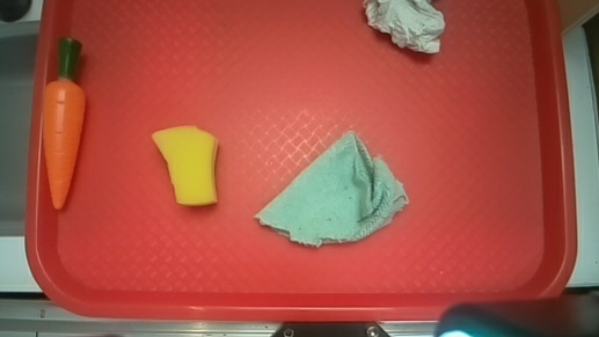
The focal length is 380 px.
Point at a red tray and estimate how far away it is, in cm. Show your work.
Pixel: (305, 302)
Opposite edges: (31, 132), (569, 132)
Size in the image = 569 - 31 = 538 px
True size ≈ 41.6 cm
Depth = focal length × true size / size in the image = 380 × 41.6 / 538 = 29.4 cm
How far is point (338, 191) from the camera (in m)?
0.280
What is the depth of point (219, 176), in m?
0.288
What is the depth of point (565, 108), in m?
0.295
